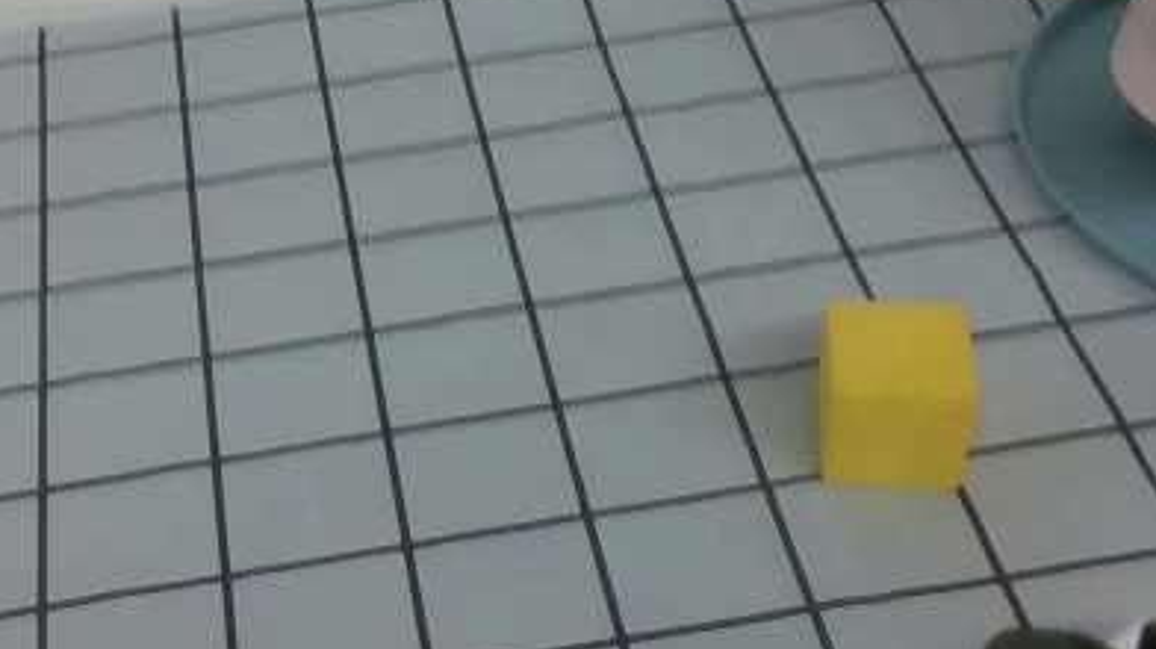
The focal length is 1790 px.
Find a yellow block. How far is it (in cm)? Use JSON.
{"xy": [900, 358], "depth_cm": 48.1}
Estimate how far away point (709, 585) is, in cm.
48.0
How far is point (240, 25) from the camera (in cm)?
68.6
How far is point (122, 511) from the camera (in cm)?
51.4
